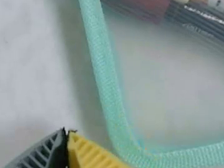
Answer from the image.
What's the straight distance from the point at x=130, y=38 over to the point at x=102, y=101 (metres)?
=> 0.037 metres
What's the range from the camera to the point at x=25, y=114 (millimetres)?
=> 146 millimetres
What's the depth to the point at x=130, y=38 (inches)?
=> 6.0 inches
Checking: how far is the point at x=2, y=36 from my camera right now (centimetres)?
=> 15.5 centimetres
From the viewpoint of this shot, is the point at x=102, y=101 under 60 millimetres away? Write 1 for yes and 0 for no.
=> 0
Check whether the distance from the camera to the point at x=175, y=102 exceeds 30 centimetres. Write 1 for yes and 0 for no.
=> 0
